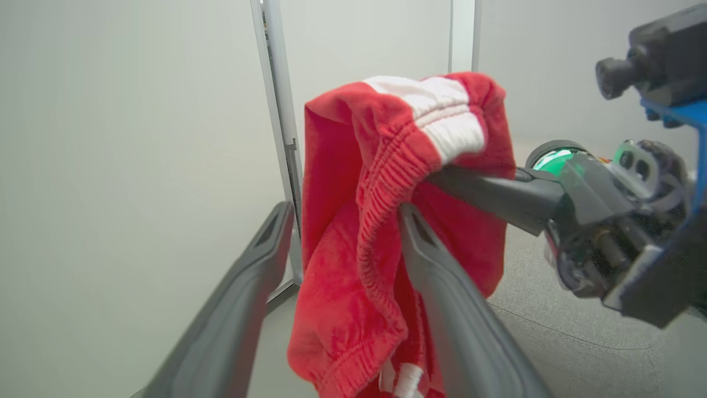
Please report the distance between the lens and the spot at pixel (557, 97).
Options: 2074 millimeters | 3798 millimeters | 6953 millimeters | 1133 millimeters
1133 millimeters
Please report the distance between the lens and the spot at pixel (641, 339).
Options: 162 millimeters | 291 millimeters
291 millimeters
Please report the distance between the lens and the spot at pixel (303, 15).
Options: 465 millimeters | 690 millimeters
690 millimeters
